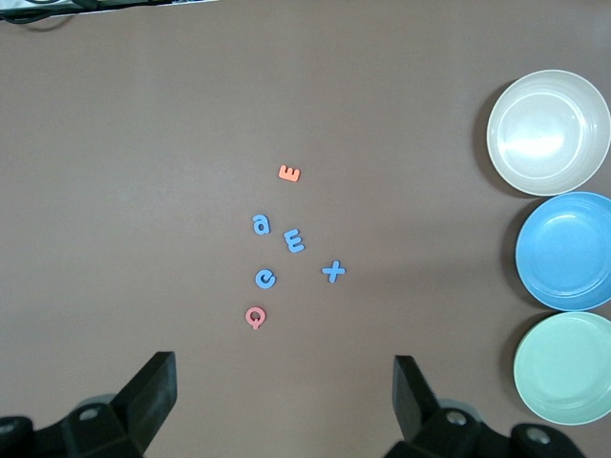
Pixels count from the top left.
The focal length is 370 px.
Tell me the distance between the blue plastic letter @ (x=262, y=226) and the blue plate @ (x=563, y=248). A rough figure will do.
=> Straight line: 20 inches.
